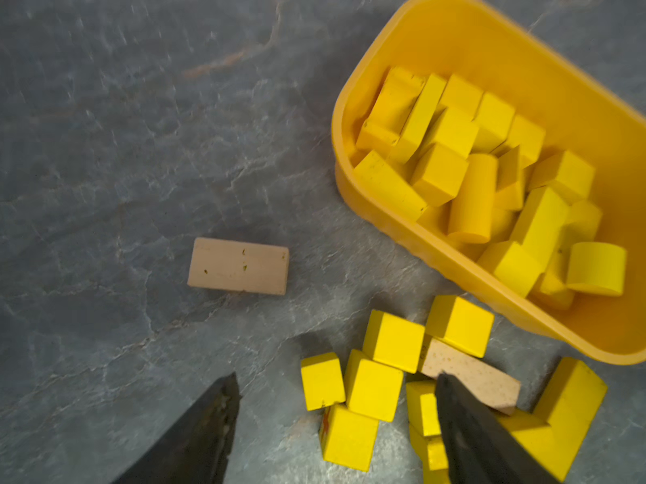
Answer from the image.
Operator: What sideways direction in this view does the yellow-orange oval plastic tub at <446, 37> need to be moved for it to be in line with the gripper?
(a) left
(b) right
Robot: (a) left
Operator: To land on the plain tan wooden block at <231, 266>, should the yellow-orange oval plastic tub at <446, 37> move up or down on screen?
(a) down
(b) up
Robot: (a) down
Operator: In relation to the plain tan wooden block at <231, 266>, is the yellow-orange oval plastic tub at <446, 37> right or left in the image?
(a) left
(b) right
Robot: (b) right
